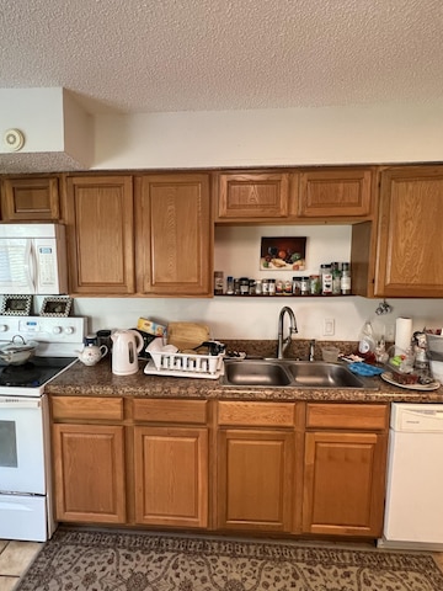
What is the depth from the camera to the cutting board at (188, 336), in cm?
227.0
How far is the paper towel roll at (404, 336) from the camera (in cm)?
207.4
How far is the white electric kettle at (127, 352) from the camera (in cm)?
193.2
